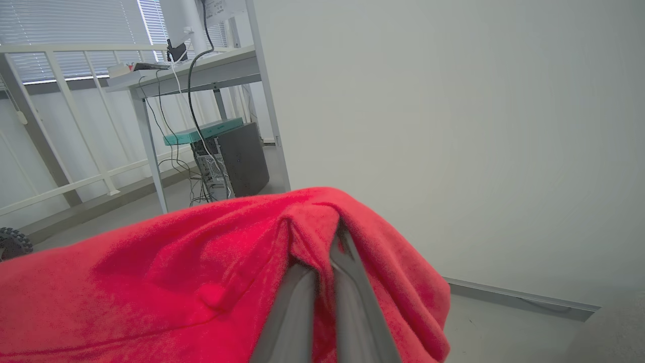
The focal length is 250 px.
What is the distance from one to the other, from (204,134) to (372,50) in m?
1.073

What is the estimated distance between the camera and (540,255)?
0.584 metres

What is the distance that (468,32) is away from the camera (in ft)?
1.518

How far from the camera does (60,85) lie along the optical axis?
61.45 inches

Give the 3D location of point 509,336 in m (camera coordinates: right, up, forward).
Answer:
(0.484, -0.347, 0.622)

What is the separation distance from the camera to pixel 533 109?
472 mm

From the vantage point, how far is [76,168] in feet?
6.057

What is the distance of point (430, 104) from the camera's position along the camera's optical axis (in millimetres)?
551

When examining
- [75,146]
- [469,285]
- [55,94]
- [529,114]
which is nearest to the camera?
[529,114]

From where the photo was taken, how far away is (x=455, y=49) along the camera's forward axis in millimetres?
485

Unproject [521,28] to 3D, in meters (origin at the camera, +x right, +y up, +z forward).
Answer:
(0.359, 0.314, 0.426)

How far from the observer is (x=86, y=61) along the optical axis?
1.730 metres

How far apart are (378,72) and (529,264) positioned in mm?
604

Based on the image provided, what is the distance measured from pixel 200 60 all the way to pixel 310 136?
0.516 m

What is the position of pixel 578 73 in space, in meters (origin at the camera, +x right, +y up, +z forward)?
(0.459, 0.232, 0.418)

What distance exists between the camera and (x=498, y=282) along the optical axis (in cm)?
66.4

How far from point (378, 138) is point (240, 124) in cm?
129.6

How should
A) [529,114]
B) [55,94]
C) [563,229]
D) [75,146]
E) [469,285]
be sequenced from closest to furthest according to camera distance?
[529,114] < [563,229] < [469,285] < [55,94] < [75,146]

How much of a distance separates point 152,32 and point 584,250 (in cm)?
293.2

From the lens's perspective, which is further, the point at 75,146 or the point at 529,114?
the point at 75,146

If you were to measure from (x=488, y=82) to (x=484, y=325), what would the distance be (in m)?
0.611

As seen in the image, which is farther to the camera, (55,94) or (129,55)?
(129,55)

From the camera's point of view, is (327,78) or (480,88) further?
(327,78)
